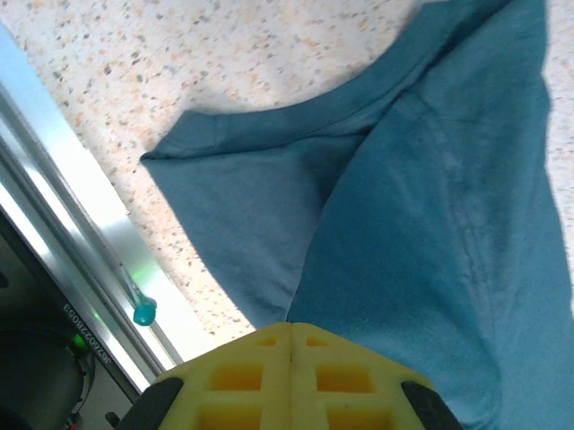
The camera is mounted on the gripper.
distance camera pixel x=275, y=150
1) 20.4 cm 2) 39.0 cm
1
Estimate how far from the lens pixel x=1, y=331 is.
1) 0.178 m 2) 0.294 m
1
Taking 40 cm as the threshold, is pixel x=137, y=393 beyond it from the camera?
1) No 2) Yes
1
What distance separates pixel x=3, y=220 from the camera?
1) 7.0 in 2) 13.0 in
1
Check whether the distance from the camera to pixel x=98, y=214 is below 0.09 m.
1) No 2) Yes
1
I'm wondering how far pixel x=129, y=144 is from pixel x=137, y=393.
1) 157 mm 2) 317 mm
1
